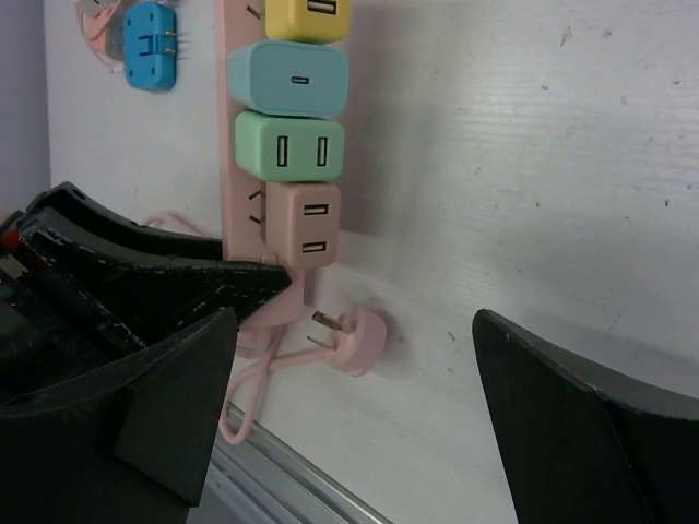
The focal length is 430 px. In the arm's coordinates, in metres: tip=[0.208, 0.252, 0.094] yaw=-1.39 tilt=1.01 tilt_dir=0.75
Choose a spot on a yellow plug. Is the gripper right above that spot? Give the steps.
Yellow plug: pixel (297, 21)
Where the gripper would land: (463, 295)
Offset right in the picture ~ -0.028 m
Offset up in the picture ~ 0.109 m
Picture right, in the arm's axes = (cos(yaw), sin(yaw)) = (cos(-1.39), sin(-1.39)) = (0.180, -0.984)
Picture up, in the arm's axes = (-sin(yaw), cos(yaw)) = (0.984, 0.180)
Move = offset right * picture right + offset up * picture up = -0.028 * (0.180, -0.984) + 0.109 * (0.984, 0.180) = (0.102, 0.047) m
New position = tip + move = (0.208, 0.252) + (0.102, 0.047) = (0.310, 0.299) m
Distance to move = sqrt(0.102**2 + 0.047**2) = 0.112 m
Lined up (within 0.02 m)? 0.112 >= 0.02, so no
